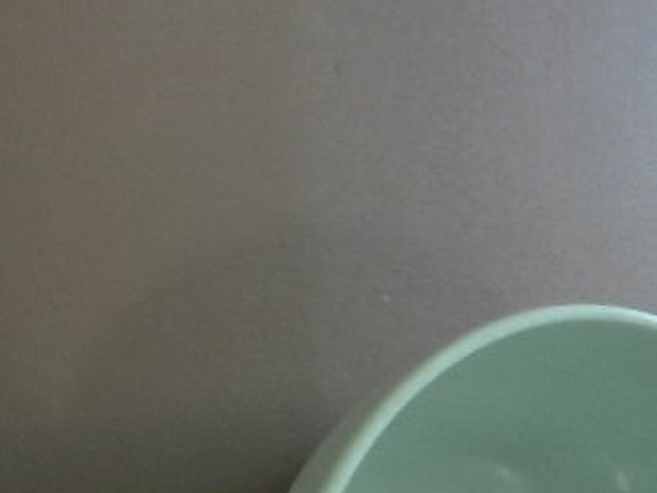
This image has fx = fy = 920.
What is the distance between point (186, 452) and point (267, 105), measured point to point? Give it in cm. Round it. Return JSON.
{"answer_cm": 8}
What is the distance between point (310, 375) and point (618, 255), measured point to point? Give it in cm. Round it. Return JSON.
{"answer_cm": 9}
What is the distance between point (360, 42) and point (200, 395), measured point to point? Give it in cm. Round it. Return JSON.
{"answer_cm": 10}
Say whether point (267, 105) sits closer to the lens than point (618, 255) does. Return JSON.
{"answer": true}
What's the depth of point (310, 375) in this frame? Give it in cm. Round it. Return JSON.
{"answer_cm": 22}
Could you estimate how far point (200, 395) is from the camera? Give it in cm. Round it. Return JSON.
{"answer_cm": 20}
please estimate depth for point (198, 377)
Give it in cm. Round it. Return JSON.
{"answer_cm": 21}
